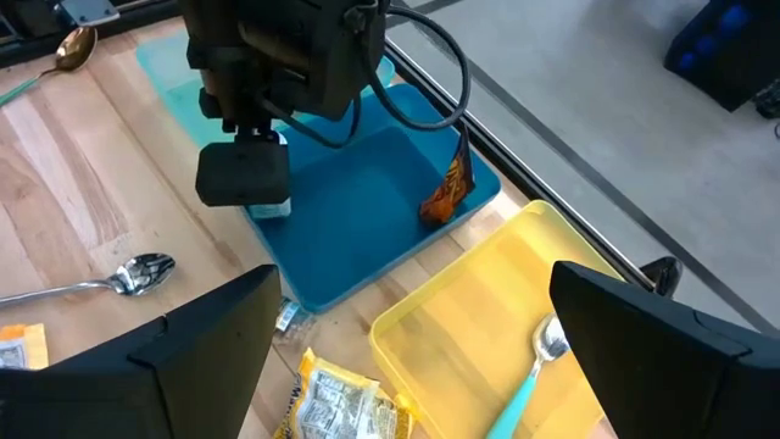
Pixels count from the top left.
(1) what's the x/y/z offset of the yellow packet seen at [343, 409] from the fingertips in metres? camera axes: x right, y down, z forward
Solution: -0.048, 0.141, 0.221
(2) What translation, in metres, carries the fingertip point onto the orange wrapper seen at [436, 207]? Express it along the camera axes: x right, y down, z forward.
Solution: 0.043, -0.029, 0.328
